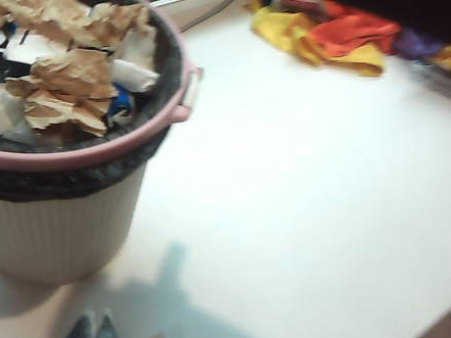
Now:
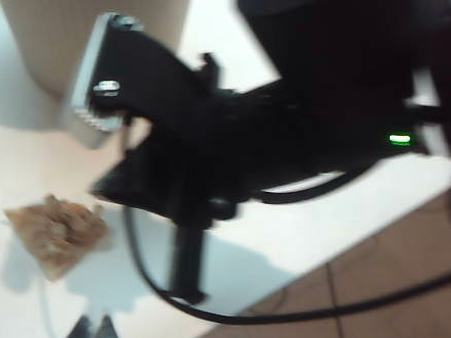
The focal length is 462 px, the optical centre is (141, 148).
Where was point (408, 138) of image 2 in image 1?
moved
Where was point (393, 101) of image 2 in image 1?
moved
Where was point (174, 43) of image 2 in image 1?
[124, 228]
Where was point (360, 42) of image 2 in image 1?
moved
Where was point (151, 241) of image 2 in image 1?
out of view
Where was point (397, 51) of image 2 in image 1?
moved
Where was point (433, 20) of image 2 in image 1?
moved
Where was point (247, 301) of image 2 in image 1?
out of view
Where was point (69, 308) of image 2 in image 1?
out of view
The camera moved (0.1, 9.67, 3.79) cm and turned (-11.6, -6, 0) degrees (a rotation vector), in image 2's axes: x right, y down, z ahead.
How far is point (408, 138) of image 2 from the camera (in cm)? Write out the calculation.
Same point in image 1: it moved, so can't triangulate
Estimated depth ~ 20.4 cm
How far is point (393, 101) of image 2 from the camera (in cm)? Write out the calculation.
Same point in image 1: it moved, so can't triangulate
Estimated depth ~ 18.9 cm
